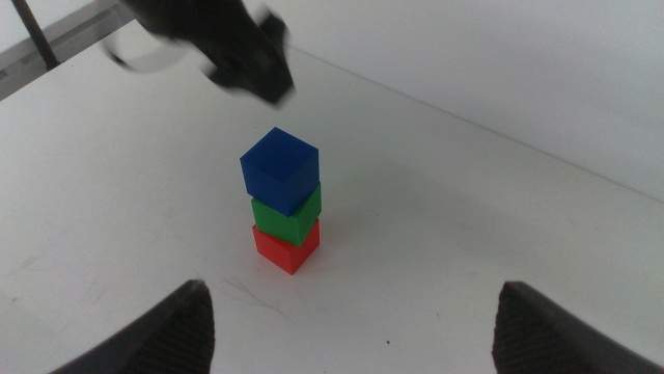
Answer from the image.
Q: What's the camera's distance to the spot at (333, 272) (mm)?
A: About 509 mm from the camera.
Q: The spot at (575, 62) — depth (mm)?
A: It's about 529 mm away.
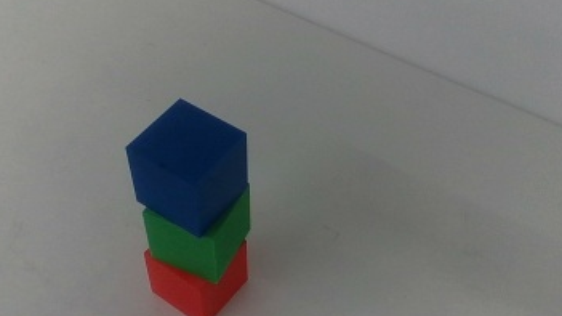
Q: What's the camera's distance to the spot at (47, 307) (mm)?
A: About 502 mm from the camera.
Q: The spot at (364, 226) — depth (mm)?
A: It's about 566 mm away.
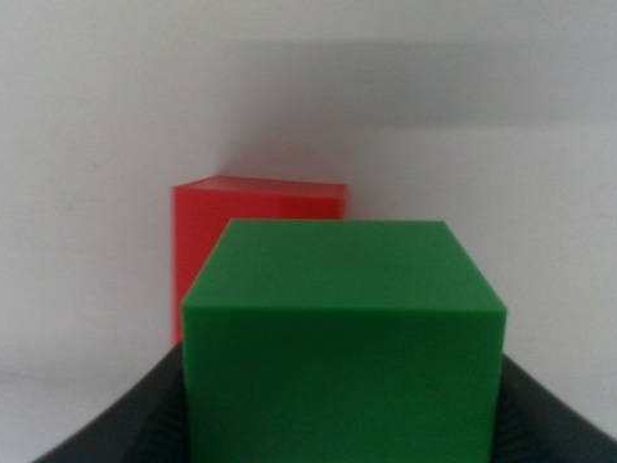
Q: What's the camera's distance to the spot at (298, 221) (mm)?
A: About 151 mm from the camera.
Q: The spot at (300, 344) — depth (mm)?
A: It's about 97 mm away.
